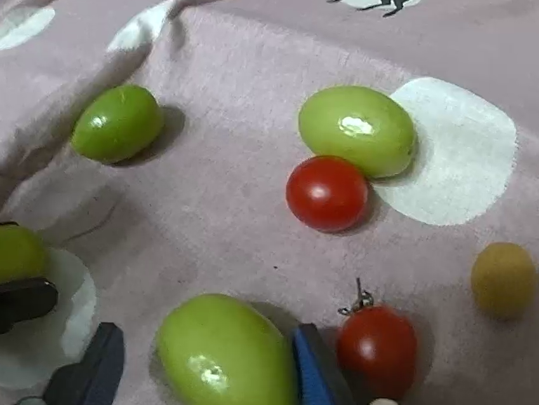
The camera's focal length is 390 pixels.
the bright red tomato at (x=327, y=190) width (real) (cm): 3.1
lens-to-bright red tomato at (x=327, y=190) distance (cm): 13.6
